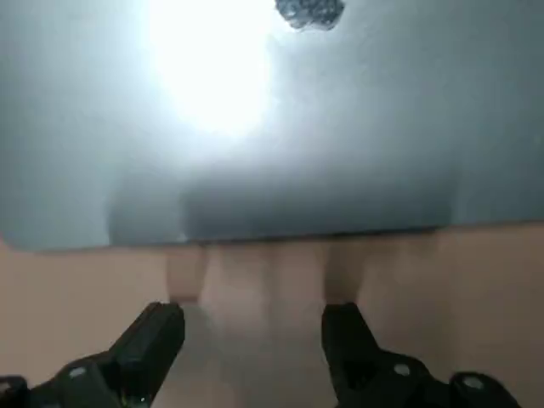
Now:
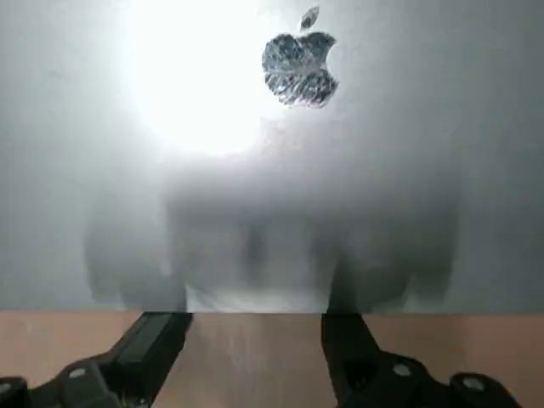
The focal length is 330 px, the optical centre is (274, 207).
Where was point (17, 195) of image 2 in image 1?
out of view
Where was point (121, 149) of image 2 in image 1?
out of view
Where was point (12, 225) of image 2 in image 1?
out of view
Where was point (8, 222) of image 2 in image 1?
out of view
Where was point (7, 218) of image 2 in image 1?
out of view
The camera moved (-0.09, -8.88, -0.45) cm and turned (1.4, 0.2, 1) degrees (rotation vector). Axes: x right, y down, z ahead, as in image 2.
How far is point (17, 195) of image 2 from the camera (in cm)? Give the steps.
Match in image 1: out of view, so can't triangulate
Depth by eye ~ 11.9 cm
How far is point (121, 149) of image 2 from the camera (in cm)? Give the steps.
Match in image 1: out of view, so can't triangulate
Depth by eye ~ 11.2 cm
